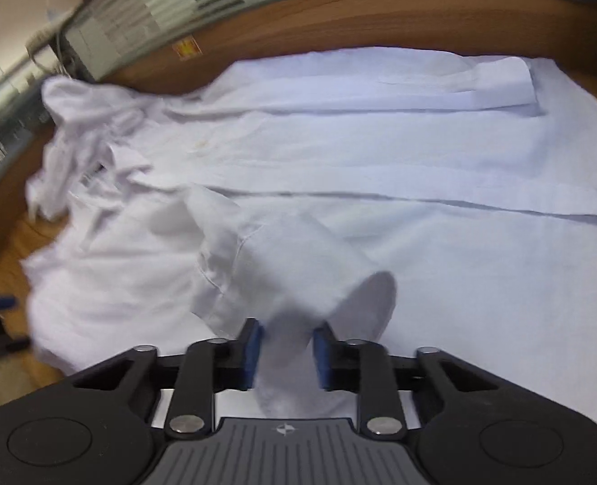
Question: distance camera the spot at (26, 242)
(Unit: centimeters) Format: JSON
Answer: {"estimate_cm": 56.8}

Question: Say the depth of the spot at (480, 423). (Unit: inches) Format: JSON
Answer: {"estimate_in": 2.1}

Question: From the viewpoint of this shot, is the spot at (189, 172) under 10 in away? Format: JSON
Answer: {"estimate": false}

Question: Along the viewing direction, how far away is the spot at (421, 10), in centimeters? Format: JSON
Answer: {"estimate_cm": 34.2}

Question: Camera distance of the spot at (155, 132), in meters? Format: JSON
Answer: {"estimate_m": 0.565}

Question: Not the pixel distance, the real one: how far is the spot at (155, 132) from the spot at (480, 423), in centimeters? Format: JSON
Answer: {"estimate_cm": 64.2}

